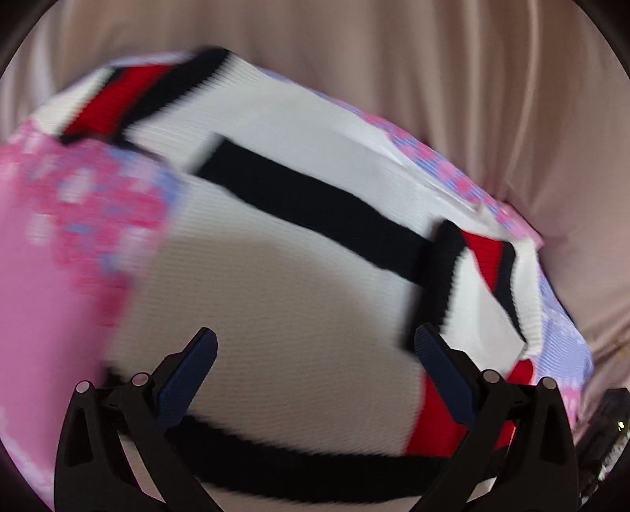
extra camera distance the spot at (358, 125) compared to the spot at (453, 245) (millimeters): 40
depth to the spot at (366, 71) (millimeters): 259
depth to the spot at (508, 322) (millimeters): 236
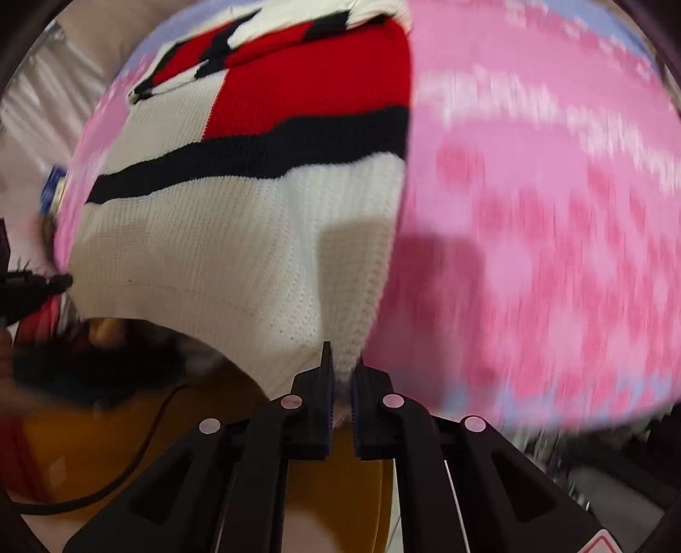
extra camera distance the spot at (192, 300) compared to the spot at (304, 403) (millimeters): 58
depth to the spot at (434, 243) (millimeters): 140
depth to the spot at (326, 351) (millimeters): 105
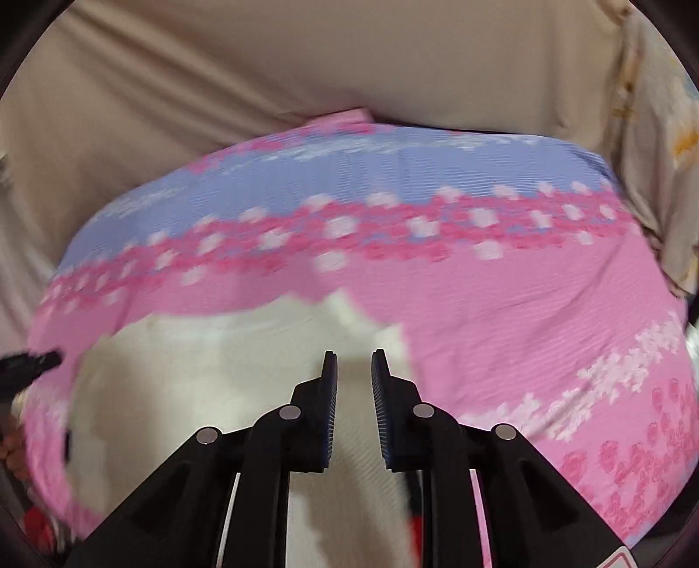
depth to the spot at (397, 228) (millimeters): 322
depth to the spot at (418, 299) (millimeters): 268
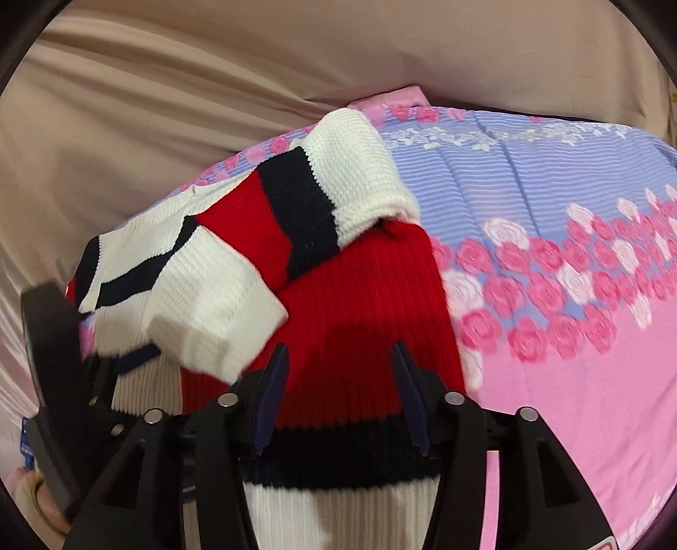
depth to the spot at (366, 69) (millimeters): 280
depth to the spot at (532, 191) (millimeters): 204
